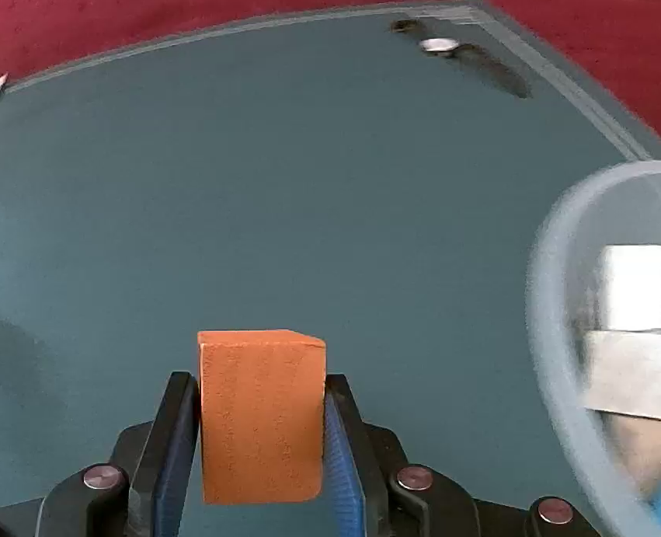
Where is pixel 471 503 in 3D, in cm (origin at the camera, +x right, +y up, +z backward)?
(2.5, -4.0, -7.3)

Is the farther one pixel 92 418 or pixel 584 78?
pixel 584 78

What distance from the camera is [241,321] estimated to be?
0.202 metres

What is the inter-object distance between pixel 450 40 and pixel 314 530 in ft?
1.338

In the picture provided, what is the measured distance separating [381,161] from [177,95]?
0.203 meters

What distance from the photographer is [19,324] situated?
207 mm

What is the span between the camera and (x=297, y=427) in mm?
107

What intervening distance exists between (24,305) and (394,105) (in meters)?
0.274

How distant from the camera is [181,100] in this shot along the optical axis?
1.201 ft

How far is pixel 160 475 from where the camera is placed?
7.4 cm

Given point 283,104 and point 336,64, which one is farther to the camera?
point 336,64

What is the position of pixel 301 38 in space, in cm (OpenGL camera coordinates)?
(-2.3, 23.0, -44.3)

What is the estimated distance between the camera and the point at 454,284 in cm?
20.9

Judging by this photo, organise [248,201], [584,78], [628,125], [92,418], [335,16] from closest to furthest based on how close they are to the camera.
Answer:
[92,418] → [248,201] → [628,125] → [584,78] → [335,16]

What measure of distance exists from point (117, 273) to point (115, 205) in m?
0.063

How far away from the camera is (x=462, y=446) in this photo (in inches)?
6.15

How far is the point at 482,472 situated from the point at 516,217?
0.137 metres

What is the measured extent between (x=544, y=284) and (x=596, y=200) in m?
0.065

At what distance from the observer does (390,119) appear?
12.41 inches

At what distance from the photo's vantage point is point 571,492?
139 millimetres

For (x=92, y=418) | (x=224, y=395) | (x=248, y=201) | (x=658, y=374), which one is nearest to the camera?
(x=224, y=395)

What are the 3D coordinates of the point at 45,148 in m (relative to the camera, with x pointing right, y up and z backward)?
(-0.235, 0.101, -0.340)

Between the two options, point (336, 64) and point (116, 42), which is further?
point (116, 42)
